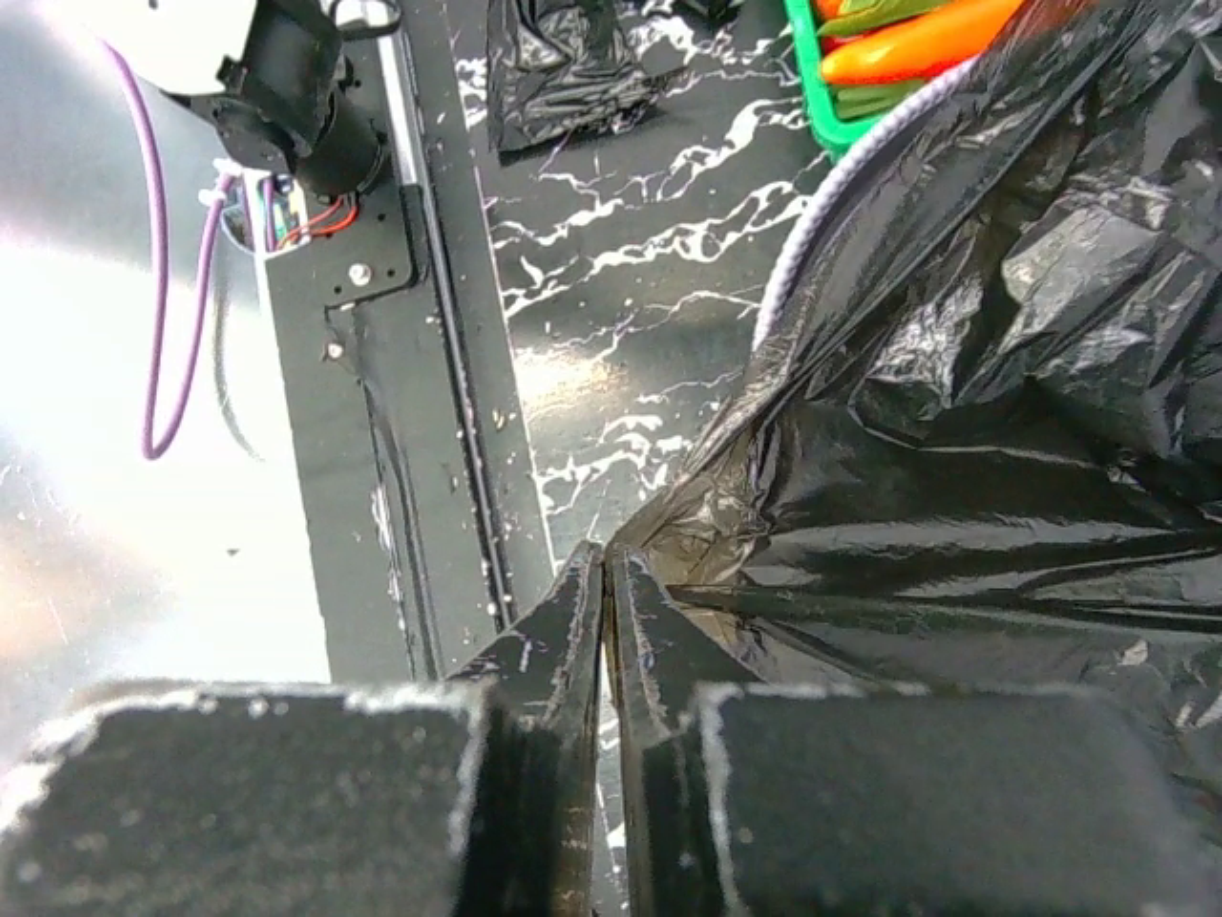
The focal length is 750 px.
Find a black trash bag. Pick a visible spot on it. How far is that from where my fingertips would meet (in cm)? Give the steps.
Where the fingertips would meet: at (609, 564), depth ~ 14.9 cm
Black trash bag: at (566, 75), depth ~ 48.3 cm
Ahead = object depth - fingertip depth = 48.3 - 14.9 = 33.4 cm
Right of the fingertips ~ -3.2 cm
Down from the fingertips ~ -27.3 cm
Straight-line distance = sqrt(ahead**2 + right**2 + down**2) = sqrt(33.4**2 + (-3.2)**2 + (-27.3)**2) = 43.3 cm
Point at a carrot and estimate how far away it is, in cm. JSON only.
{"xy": [927, 46], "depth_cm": 37.8}
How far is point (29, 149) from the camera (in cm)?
58.1
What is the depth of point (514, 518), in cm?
48.0
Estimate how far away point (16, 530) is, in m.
0.55
